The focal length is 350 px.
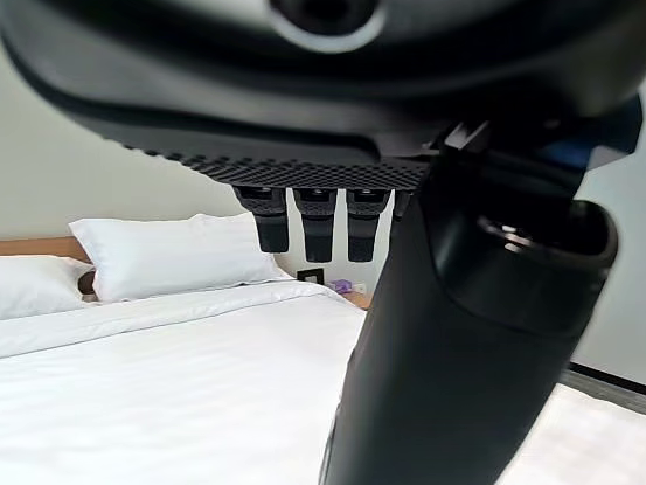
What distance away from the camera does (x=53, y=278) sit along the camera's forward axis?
3.940 feet

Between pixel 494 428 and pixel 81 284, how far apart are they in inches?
57.13

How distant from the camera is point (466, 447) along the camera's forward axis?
0.070 metres

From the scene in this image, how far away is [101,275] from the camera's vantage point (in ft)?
4.286

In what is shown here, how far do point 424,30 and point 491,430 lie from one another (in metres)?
0.074

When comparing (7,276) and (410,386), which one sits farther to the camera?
(7,276)

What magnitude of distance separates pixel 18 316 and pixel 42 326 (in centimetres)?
14.7

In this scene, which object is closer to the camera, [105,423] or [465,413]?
[465,413]

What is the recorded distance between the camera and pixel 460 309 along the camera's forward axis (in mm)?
61

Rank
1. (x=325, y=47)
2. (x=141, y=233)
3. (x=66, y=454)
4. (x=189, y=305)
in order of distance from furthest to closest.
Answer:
(x=141, y=233)
(x=189, y=305)
(x=66, y=454)
(x=325, y=47)

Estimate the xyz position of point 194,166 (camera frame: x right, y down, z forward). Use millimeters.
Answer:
(-31, -19, 91)

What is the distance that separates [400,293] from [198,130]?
0.166 ft

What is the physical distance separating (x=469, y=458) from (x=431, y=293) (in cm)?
3.9

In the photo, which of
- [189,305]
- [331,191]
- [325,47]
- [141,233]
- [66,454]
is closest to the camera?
[325,47]

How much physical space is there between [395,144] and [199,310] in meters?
0.952

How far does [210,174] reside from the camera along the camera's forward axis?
0.101m

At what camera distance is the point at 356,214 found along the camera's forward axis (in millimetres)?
167

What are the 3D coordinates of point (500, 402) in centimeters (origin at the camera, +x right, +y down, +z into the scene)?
(3.5, 3.1, 6.5)

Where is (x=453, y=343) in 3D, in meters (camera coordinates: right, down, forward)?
(0.024, 0.019, 0.064)

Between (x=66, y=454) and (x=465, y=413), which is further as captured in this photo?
(x=66, y=454)

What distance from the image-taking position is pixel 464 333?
63mm

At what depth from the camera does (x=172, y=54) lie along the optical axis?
0.202ft

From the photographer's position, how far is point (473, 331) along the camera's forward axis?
0.204 feet
